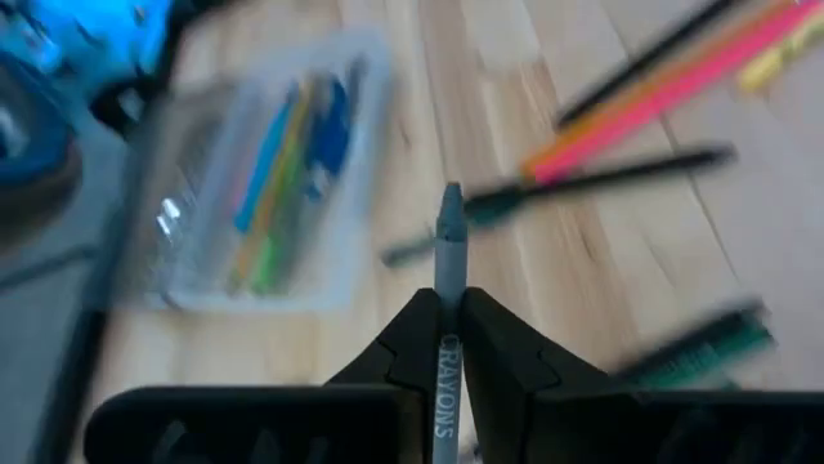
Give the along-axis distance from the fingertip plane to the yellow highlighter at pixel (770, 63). About 119mm.
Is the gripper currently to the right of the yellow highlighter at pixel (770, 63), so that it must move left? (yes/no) No.
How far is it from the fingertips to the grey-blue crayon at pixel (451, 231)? About 23mm.
